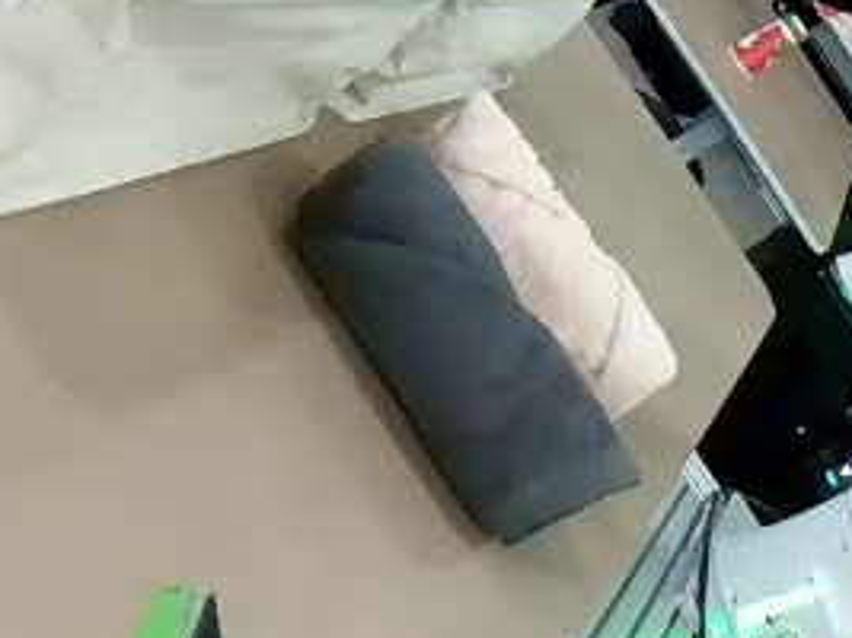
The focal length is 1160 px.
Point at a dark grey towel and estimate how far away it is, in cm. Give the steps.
Position in the image: (486, 384)
Edge pixels: (340, 167), (570, 512)
Size in pixels = sqrt((570 - 340)^2 + (512 - 167)^2) = 415 px
Physical size ≈ 20.4 cm
Distance = focal length * physical size / size in pixels = 1160 * 20.4 / 415 = 57.0 cm
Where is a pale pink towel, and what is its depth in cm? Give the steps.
Position in the image: (572, 285)
Edge pixels: (445, 118), (652, 390)
Size in pixels = sqrt((652 - 445)^2 + (390 - 118)^2) = 342 px
Physical size ≈ 20.8 cm
Distance = focal length * physical size / size in pixels = 1160 * 20.8 / 342 = 70.5 cm
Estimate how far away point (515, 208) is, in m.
0.695
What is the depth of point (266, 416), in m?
0.507
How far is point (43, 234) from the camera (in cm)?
45.2
